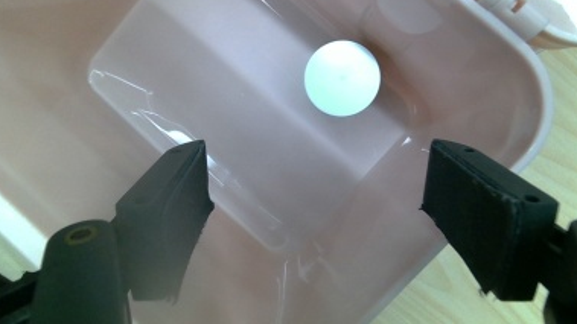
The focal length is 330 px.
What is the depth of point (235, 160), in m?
0.241
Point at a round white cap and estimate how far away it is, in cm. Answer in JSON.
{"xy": [341, 78], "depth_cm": 17.6}
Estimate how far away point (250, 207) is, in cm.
24.2
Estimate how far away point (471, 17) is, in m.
0.105
